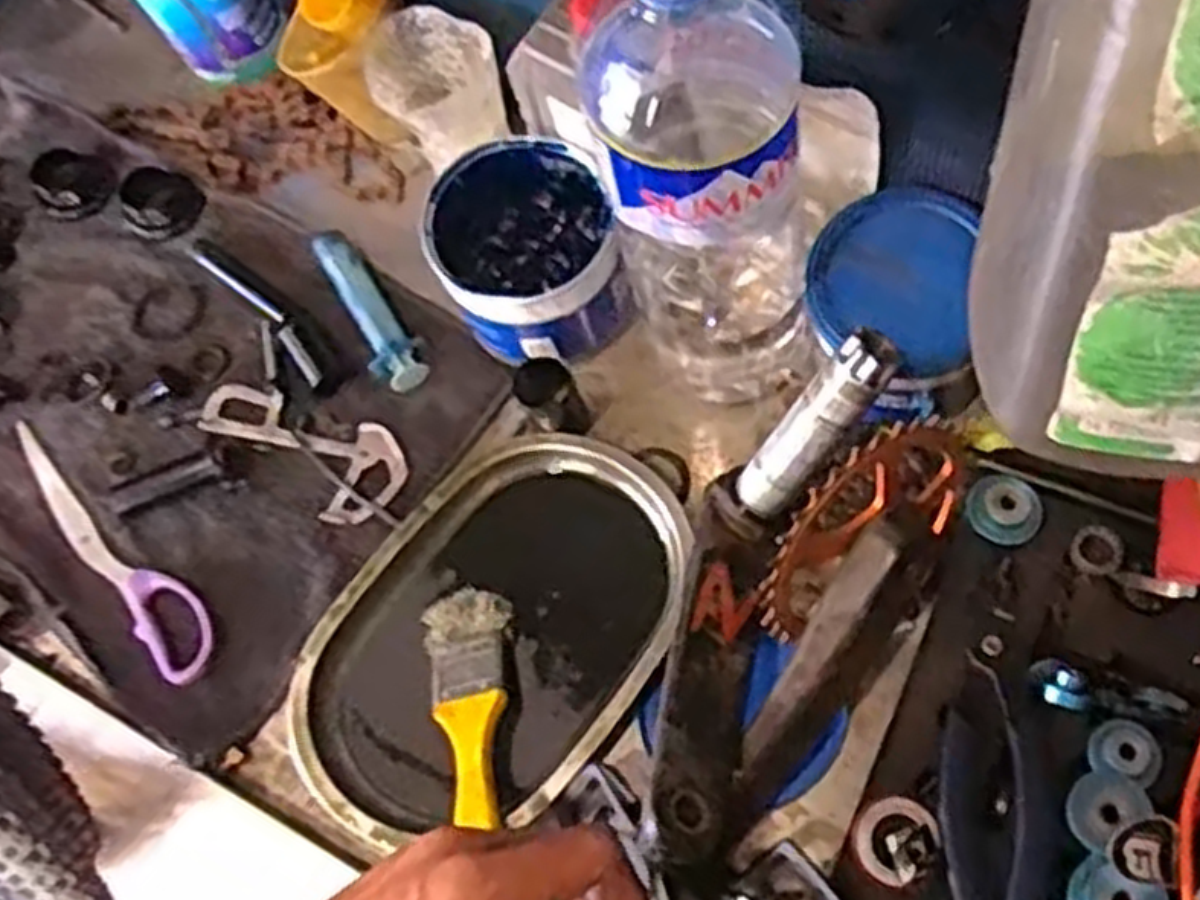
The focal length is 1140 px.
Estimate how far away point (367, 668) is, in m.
0.57
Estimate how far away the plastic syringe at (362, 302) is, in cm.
66.6
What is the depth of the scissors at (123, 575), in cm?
61.7
